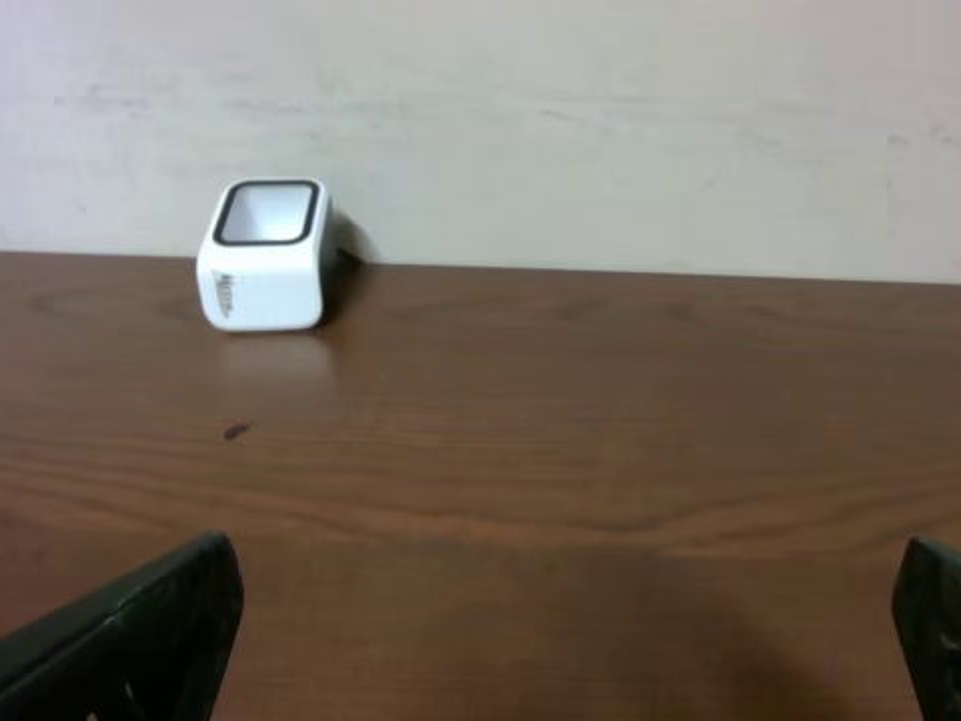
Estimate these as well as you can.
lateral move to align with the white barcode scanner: 21 centimeters left
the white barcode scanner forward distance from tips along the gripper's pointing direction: 39 centimeters
